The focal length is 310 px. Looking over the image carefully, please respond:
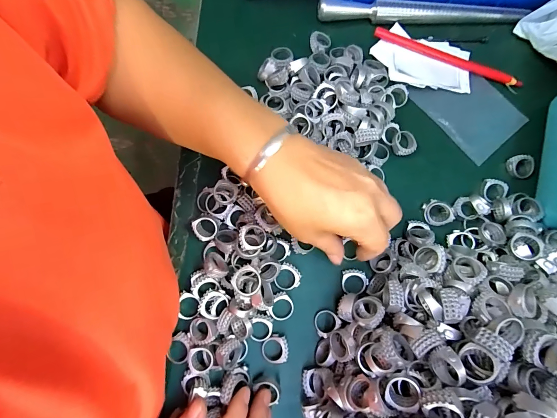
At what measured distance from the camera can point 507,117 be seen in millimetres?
334

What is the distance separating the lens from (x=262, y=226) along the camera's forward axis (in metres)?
0.275

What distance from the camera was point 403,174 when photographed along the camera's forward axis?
0.320m

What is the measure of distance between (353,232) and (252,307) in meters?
0.112

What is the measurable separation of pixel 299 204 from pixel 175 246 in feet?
0.483

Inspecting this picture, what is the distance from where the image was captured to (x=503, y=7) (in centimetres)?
34.1

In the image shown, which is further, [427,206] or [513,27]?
[513,27]

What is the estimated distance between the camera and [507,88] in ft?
1.107

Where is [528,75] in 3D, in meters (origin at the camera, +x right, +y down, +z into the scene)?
(0.272, -0.145, 0.341)

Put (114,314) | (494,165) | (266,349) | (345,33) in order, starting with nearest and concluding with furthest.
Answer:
(114,314) < (266,349) < (494,165) < (345,33)

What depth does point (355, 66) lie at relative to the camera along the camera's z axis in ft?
1.066

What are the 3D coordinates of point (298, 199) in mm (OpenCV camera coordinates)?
(14, -6, 211)

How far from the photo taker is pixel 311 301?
29.1cm

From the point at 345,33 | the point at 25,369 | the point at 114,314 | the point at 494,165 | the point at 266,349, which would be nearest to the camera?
the point at 25,369

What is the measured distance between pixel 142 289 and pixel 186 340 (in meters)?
0.095

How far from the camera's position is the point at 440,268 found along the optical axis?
0.252 meters

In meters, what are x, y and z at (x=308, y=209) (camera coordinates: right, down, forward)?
(0.020, 0.000, 0.212)

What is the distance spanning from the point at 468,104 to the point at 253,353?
33.3 cm

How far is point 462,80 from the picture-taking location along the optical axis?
1.100 ft

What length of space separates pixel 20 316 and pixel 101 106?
16.1 centimetres

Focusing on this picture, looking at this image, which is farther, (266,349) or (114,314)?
(266,349)

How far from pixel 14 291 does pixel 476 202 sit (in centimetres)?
34.6
